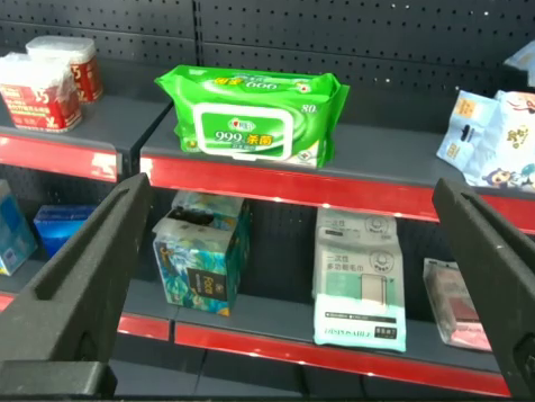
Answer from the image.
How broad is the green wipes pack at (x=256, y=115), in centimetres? approximately 10.3 cm
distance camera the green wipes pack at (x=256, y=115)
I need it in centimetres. approximately 40.9 cm
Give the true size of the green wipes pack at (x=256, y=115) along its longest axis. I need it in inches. approximately 7.3 in
